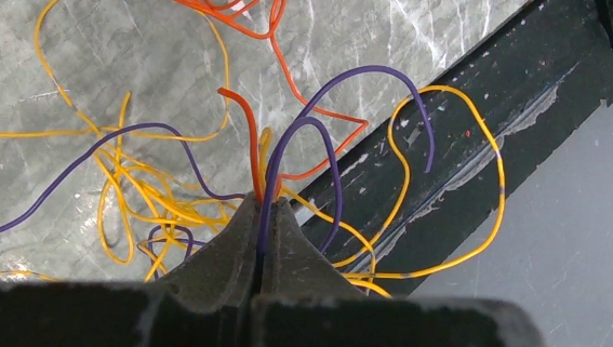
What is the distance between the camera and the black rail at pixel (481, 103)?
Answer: 13.3 in, roughly.
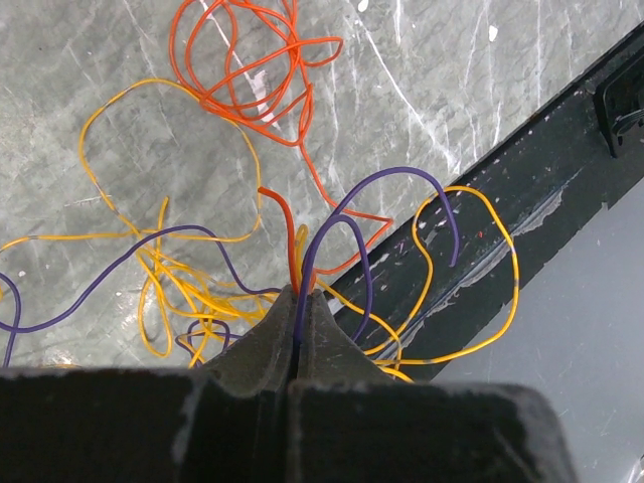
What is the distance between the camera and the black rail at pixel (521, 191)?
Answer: 13.8 in, roughly.
